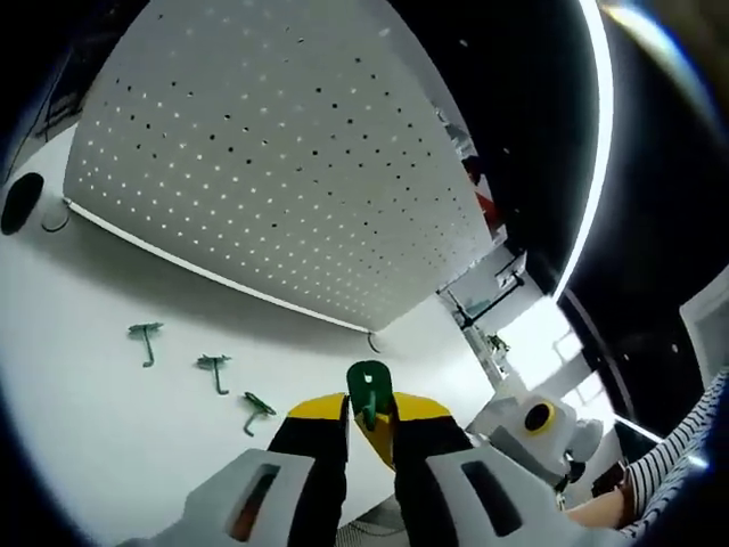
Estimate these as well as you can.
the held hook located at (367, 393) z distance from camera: 12 centimetres
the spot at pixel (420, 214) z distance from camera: 36 centimetres
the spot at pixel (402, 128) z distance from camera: 24 centimetres
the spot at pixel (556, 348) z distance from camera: 391 centimetres
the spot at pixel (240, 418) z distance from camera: 21 centimetres
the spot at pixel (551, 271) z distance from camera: 386 centimetres
